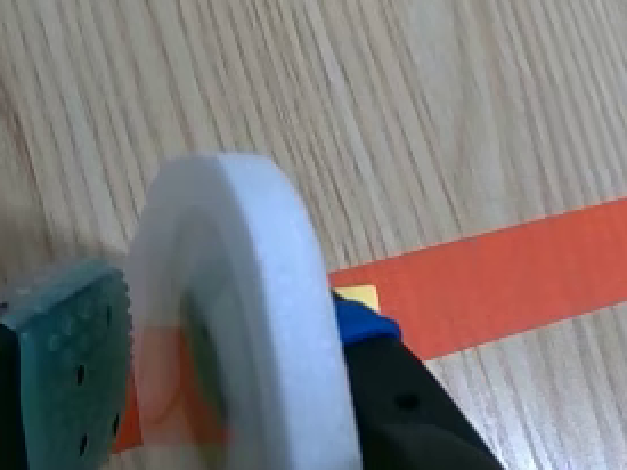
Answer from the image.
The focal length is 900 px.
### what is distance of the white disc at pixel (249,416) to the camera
Approx. 0.079 metres.

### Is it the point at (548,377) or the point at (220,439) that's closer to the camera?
The point at (220,439).

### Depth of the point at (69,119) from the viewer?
Approx. 0.157 metres.

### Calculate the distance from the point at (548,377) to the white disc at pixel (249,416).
Approx. 0.107 metres.

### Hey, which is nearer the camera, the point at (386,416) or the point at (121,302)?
The point at (386,416).

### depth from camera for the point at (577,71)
Approx. 0.191 metres.

